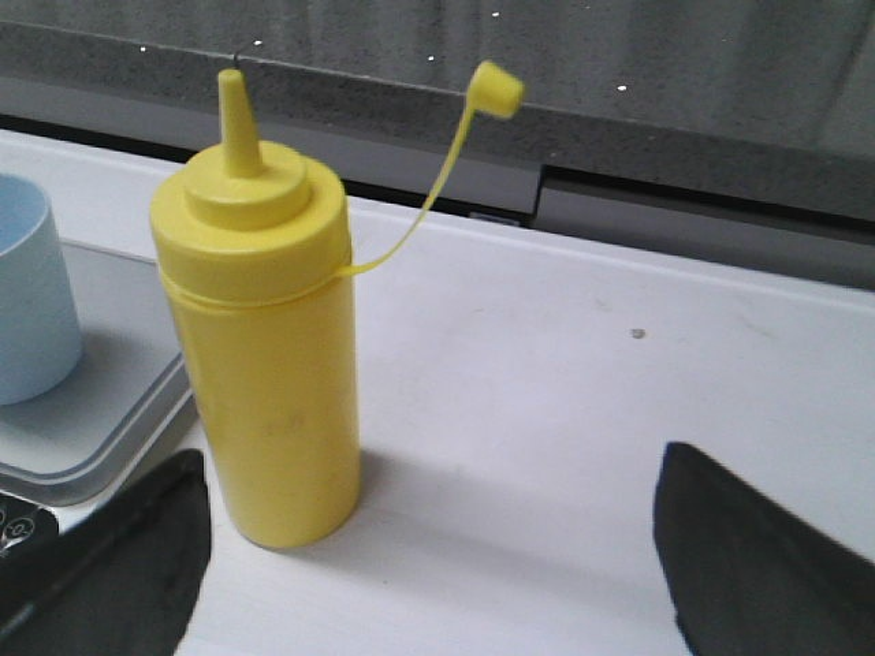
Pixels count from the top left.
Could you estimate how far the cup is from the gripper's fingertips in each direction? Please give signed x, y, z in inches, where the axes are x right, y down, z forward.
(-6.7, -0.9, 6.8)

